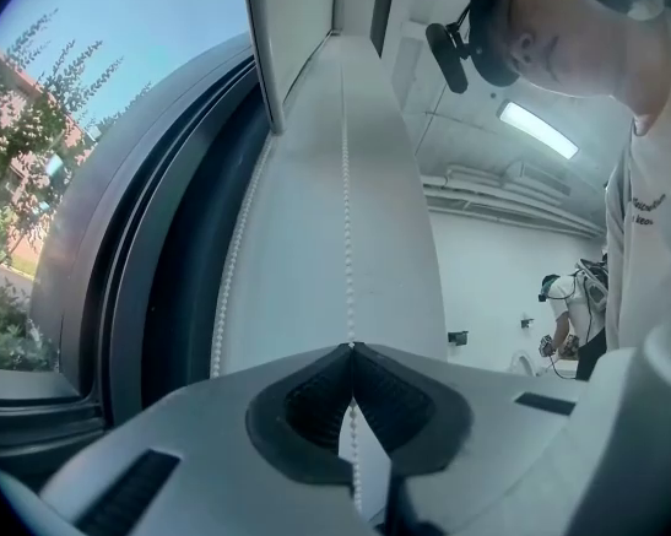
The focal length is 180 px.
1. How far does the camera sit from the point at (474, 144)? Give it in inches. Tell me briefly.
Depth: 54.5 inches.
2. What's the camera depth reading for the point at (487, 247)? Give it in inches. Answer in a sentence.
The depth is 72.9 inches.
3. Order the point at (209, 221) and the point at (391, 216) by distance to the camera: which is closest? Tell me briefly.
the point at (209, 221)
